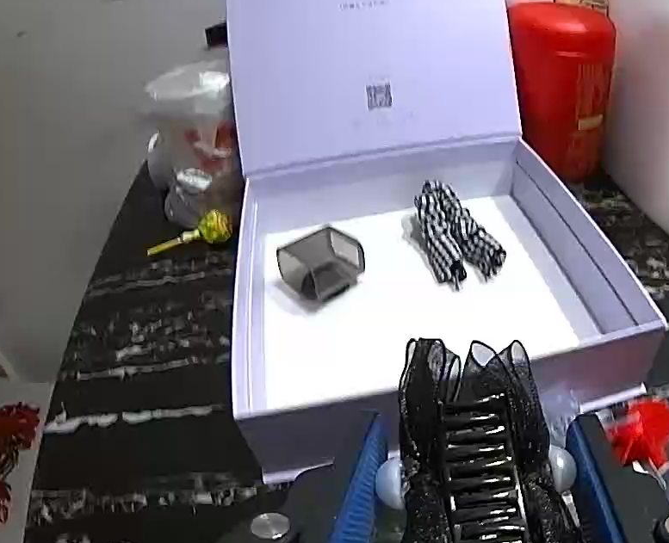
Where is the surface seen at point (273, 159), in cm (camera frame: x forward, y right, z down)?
(40.1, -4.9, -8.5)

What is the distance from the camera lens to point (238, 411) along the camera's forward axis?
0.786 feet

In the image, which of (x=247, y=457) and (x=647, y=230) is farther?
(x=647, y=230)

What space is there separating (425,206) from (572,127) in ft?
0.48

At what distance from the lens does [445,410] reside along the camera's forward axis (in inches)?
4.04

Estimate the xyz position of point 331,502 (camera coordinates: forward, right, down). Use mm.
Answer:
(88, -2, 41)

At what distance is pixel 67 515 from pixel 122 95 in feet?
1.58

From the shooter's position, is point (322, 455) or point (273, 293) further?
point (273, 293)

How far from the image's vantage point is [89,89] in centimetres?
57.9

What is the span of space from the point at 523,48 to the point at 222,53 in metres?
0.24

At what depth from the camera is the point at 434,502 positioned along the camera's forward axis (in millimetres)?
96

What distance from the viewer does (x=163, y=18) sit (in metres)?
0.54

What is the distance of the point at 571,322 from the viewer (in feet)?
1.03

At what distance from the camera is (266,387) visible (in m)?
0.32

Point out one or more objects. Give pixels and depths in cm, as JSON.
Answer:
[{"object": "black bow clip", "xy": [480, 477], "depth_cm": 9.6}, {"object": "checked bow", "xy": [457, 234], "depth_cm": 37.4}, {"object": "grey cube", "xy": [319, 262], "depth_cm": 34.6}, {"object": "table", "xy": [146, 481], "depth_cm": 28.0}]

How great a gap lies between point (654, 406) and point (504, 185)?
0.811 feet

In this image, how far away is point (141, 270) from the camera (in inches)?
17.21

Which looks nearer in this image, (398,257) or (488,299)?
(488,299)
